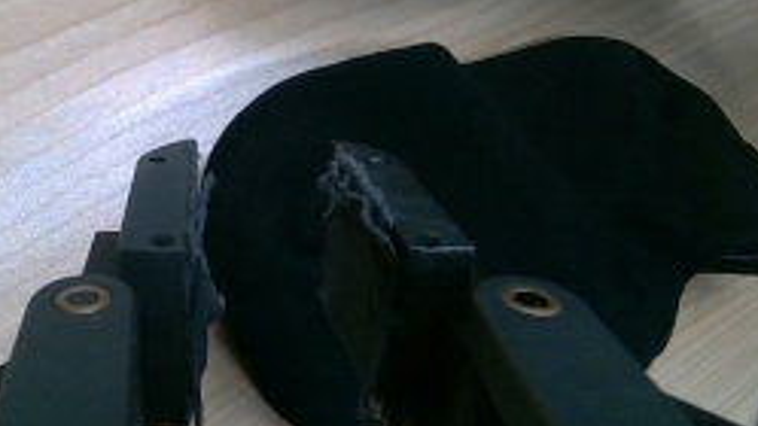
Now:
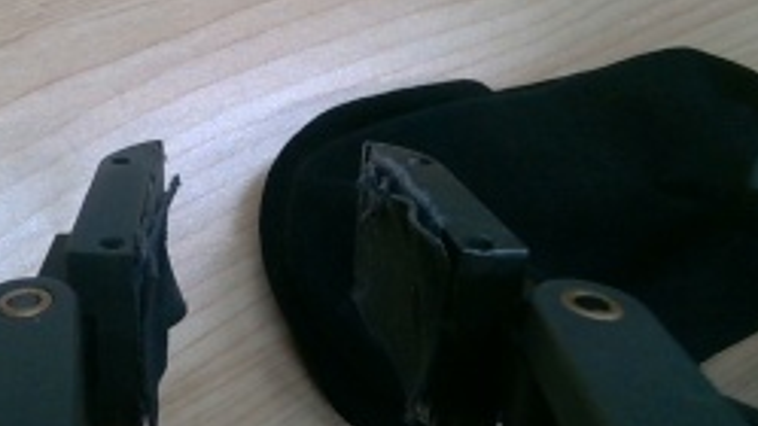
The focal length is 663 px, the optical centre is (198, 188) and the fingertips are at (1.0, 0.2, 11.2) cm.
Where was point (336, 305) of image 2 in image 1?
[282, 301]
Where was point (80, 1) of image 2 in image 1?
out of view
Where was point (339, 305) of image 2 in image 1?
[286, 301]
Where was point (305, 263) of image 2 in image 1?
[243, 252]
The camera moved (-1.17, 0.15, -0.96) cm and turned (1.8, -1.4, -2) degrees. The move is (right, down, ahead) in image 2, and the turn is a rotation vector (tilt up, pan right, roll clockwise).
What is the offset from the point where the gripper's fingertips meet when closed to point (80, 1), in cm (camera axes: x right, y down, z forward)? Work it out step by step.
Same point in image 1: out of view, so can't triangulate
Estimated depth ≈ 16.2 cm
Right of the camera = (x − centre x) × depth / focal length = (80 − 198) × 16.2 / 663 = -2.9 cm
Down from the camera = (y − centre y) × depth / focal length = (1 − 188) × 16.2 / 663 = -4.6 cm
Offset = (right, down, depth) − fingertips = (-2.9, -4.6, 16.2) − (1.0, 0.2, 11.2) = (-3.9, -4.8, 5.0) cm
Between the fingers? no
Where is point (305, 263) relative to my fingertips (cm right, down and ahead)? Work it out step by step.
Same point in image 1: (243, 252)
Lens distortion: small
Without the rotation = (243, 252) rotated by (-1.8, 1.4, 2) degrees = (257, 275)
Parallax in x = 257 − 305 = -48 px
Pixels from centre = 257 − 198 = 59 px
Depth = (focal length × move right − pixels from centre × move ahead) / parallax = (663 × (-1.17) − 59 × (-0.96)) / (-48) = (-775.71 − (-56.64)) / (-48) = -719.07 / (-48) = 15.0 cm
Right of the camera = (x − centre x) × depth / focal length = (305 − 198) × 15.0 / 663 = 2.4 cm
Down from the camera = (y − centre y) × depth / focal length = (263 − 188) × 15.0 / 663 = 1.7 cm
Offset = (right, down, depth) − fingertips = (2.4, 1.7, 15.0) − (1.0, 0.2, 11.2) = (1.4, 1.5, 3.8) cm
Between the fingers? no
